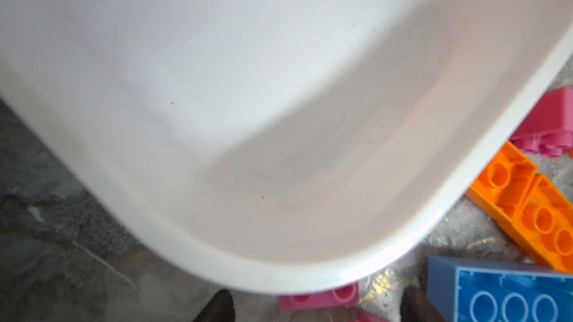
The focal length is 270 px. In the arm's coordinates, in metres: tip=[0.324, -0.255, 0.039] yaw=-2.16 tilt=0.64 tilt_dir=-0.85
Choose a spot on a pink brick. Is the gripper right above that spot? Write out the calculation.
Pink brick: at (341, 297)
Going straight down, the gripper lands at: (310, 298)
Error right in the picture ≈ 0.012 m
Error up in the picture ≈ 0.001 m
Picture right, in the arm's axes = (cos(yaw), sin(yaw)) = (cos(-2.16), sin(-2.16)) = (-0.556, -0.831)
Picture up, in the arm's axes = (-sin(yaw), cos(yaw)) = (0.831, -0.556)
Move = error right × picture right + error up × picture up = 0.012 × (-0.556, -0.831) + 0.001 × (0.831, -0.556) = (-0.006, -0.011) m
New position = tip + move = (0.324, -0.255) + (-0.006, -0.011) = (0.318, -0.266) m
Distance to move = √((-0.006)² + (-0.011)²) = 0.013 m
Lined up (within 0.02 m)? 0.013 < 0.02, so yes
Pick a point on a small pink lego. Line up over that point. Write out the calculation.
Small pink lego: at (570, 121)
Going straight down, the gripper lands at: (310, 298)
Error right in the picture ≈ 0.118 m
Error up in the picture ≈ 0.067 m
Picture right, in the arm's axes = (cos(yaw), sin(yaw)) = (cos(-2.16), sin(-2.16)) = (-0.556, -0.831)
Picture up, in the arm's axes = (-sin(yaw), cos(yaw)) = (0.831, -0.556)
Move = error right × picture right + error up × picture up = 0.118 × (-0.556, -0.831) + 0.067 × (0.831, -0.556) = (-0.010, -0.135) m
New position = tip + move = (0.324, -0.255) + (-0.010, -0.135) = (0.314, -0.390) m
Distance to move = √((-0.010)² + (-0.135)²) = 0.135 m
Lined up to begin with (within 0.02 m)? 0.135 ≥ 0.02, so no
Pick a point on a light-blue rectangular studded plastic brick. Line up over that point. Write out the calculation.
Light-blue rectangular studded plastic brick: at (507, 304)
Going straight down, the gripper lands at: (310, 298)
Error right in the picture ≈ 0.090 m
Error up in the picture ≈ -0.009 m
Picture right, in the arm's axes = (cos(yaw), sin(yaw)) = (cos(-2.16), sin(-2.16)) = (-0.556, -0.831)
Picture up, in the arm's axes = (-sin(yaw), cos(yaw)) = (0.831, -0.556)
Move = error right × picture right + error up × picture up = 0.090 × (-0.556, -0.831) + (-0.009) × (0.831, -0.556) = (-0.058, -0.070) m
New position = tip + move = (0.324, -0.255) + (-0.058, -0.070) = (0.266, -0.325) m
Distance to move = √((-0.058)² + (-0.070)²) = 0.091 m
Lined up to begin with (within 0.02 m)? 0.091 ≥ 0.02, so no
